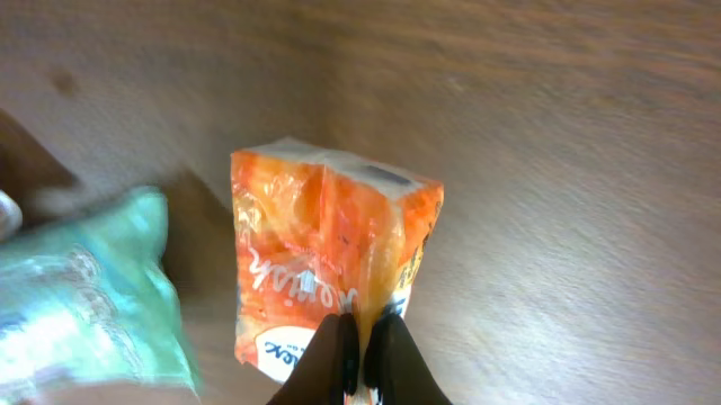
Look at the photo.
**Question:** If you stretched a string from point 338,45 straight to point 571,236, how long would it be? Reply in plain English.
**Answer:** ~11.0cm

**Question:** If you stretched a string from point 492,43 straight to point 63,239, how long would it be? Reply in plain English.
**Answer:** ~16.7cm

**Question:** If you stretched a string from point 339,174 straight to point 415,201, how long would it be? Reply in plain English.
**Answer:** ~2.0cm

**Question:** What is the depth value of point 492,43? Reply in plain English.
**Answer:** 11.5cm or so.

